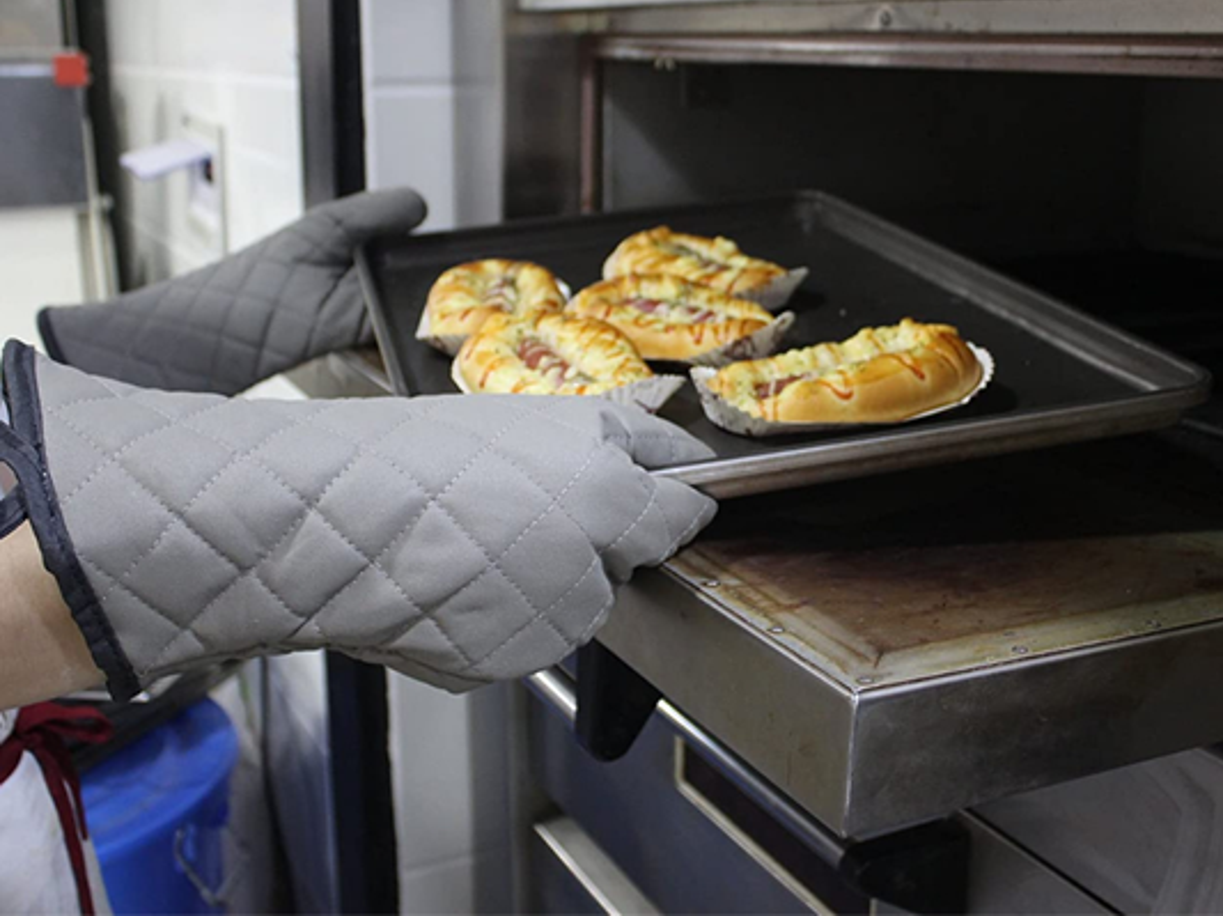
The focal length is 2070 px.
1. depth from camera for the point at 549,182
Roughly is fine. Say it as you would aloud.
one hundred eighty-four centimetres
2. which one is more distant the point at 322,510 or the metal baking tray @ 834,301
the metal baking tray @ 834,301
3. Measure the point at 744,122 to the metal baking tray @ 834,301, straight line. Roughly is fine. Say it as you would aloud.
thirty-six centimetres
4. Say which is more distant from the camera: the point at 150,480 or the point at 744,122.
the point at 744,122
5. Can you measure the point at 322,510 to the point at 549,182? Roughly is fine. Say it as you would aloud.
seventy-eight centimetres
